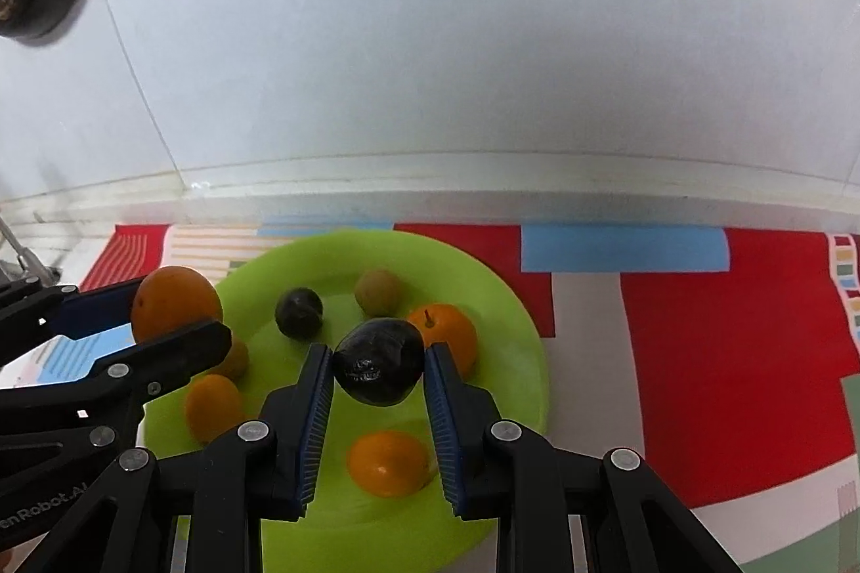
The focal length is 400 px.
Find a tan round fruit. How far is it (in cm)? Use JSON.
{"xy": [377, 291], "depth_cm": 22.7}
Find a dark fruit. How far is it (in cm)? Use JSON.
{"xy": [377, 361], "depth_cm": 10.6}
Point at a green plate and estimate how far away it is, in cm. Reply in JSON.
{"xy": [356, 542], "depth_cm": 13.8}
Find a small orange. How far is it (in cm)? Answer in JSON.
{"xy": [173, 297], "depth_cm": 14.0}
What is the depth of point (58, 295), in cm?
12.7
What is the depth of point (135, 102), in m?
0.27
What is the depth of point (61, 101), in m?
0.28
